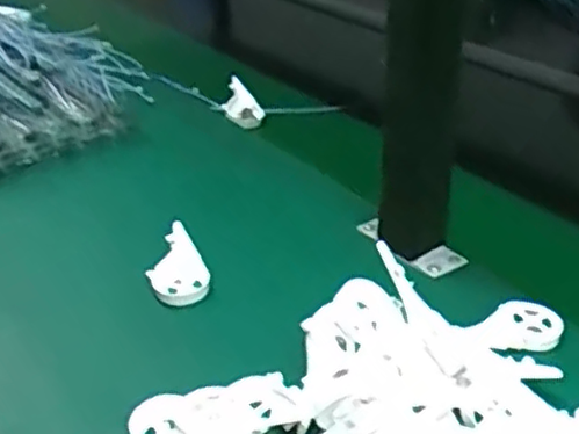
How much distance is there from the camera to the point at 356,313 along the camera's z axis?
54.0 cm

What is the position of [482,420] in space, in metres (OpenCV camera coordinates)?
(0.117, 0.124, 0.482)

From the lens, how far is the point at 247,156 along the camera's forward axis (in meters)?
1.025

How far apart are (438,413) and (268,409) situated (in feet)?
0.352

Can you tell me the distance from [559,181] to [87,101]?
61.6cm

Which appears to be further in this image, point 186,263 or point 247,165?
point 247,165

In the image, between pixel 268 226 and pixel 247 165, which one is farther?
pixel 268 226

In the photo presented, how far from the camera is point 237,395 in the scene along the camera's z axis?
0.513 m

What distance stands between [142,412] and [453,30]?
0.361 meters

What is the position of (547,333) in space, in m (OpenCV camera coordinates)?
(0.186, 0.084, 0.569)

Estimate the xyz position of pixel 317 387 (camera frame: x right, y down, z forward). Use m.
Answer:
(0.018, 0.110, 0.511)

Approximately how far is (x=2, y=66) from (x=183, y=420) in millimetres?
575

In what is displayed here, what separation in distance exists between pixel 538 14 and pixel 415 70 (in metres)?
1.394

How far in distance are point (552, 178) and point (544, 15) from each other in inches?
39.56

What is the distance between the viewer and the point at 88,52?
1102 millimetres

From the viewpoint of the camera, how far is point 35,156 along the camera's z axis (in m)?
0.854

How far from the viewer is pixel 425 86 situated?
24.89 inches

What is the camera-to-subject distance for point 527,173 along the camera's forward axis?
3.262ft

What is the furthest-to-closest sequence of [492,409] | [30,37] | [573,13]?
[573,13] → [30,37] → [492,409]

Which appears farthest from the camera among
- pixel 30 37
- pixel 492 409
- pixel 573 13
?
pixel 573 13

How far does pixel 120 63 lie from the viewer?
106.3cm

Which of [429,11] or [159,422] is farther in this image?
[429,11]

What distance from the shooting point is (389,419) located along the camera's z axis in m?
0.460
